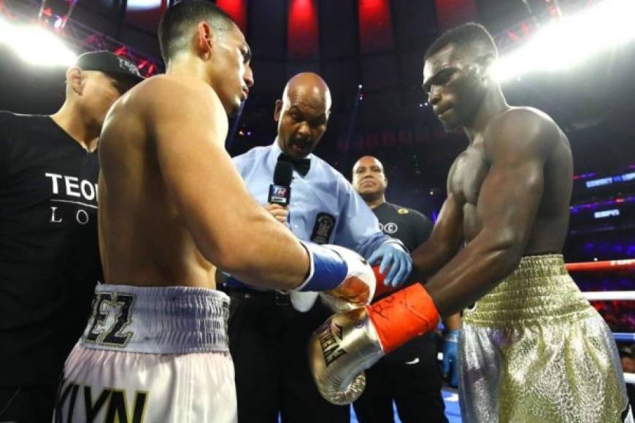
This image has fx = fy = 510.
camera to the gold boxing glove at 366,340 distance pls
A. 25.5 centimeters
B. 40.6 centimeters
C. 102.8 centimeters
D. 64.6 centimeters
C. 102.8 centimeters
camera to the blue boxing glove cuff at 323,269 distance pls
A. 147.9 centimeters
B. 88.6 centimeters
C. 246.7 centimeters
B. 88.6 centimeters
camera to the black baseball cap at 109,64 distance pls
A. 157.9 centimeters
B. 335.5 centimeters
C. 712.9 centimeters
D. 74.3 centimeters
A. 157.9 centimeters
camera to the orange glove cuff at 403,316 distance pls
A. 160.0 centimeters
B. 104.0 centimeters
B. 104.0 centimeters
